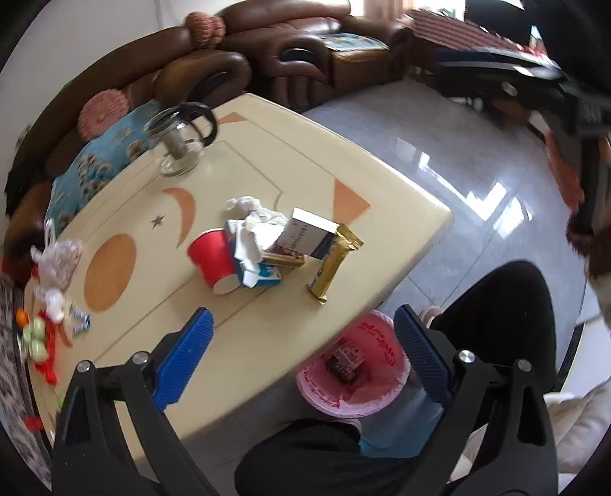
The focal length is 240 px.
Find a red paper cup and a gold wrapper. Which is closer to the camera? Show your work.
Red paper cup: pixel (209, 252), depth ≈ 32.9 cm
Gold wrapper: pixel (344, 242), depth ≈ 29.4 cm
Depths: 29.4 < 32.9
Answer: gold wrapper
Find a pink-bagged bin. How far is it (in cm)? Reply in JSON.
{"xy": [387, 366], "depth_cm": 53.8}
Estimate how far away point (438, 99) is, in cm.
153.0
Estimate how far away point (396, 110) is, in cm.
141.1
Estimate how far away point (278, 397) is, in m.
0.656
